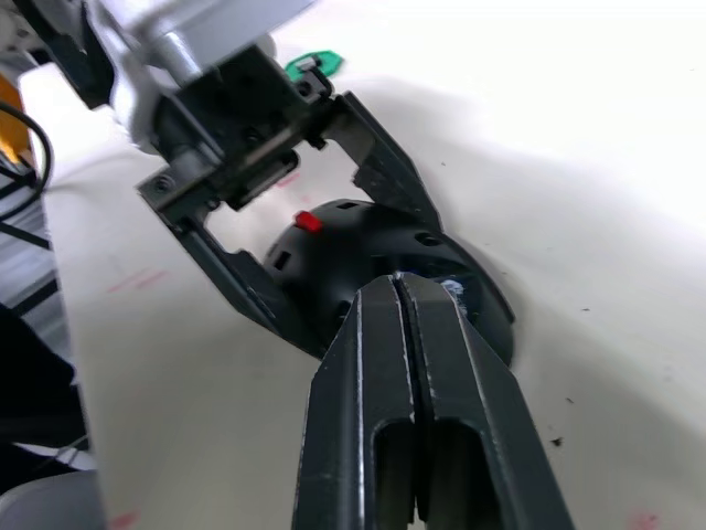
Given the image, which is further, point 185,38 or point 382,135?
point 382,135

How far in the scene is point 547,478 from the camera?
0.179ft

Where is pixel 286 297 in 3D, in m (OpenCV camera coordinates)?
(-0.024, 0.015, 0.157)

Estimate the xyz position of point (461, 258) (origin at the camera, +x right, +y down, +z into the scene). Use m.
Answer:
(0.038, 0.001, 0.151)

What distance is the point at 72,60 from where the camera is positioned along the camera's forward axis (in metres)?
0.15

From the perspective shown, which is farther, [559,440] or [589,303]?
[589,303]

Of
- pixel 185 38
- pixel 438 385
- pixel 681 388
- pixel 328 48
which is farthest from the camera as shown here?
pixel 328 48

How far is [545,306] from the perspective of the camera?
5.89 inches

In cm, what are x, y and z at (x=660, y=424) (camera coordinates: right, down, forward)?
(8.4, 4.6, 11.6)

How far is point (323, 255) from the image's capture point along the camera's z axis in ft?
0.52

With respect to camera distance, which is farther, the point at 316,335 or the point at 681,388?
the point at 316,335

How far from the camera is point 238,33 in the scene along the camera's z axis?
92 mm

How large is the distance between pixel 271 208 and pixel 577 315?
0.15m

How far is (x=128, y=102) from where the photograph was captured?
136mm

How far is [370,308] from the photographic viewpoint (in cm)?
7.5

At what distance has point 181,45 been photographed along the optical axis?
89mm

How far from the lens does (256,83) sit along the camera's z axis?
6.02 inches

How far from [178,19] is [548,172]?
161 mm

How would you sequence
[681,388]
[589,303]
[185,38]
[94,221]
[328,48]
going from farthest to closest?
[328,48]
[94,221]
[589,303]
[681,388]
[185,38]

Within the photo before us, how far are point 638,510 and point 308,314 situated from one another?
109 millimetres

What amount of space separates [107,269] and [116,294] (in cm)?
2.5

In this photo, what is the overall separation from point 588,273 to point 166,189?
5.87 inches

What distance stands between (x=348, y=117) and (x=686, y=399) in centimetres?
14.6
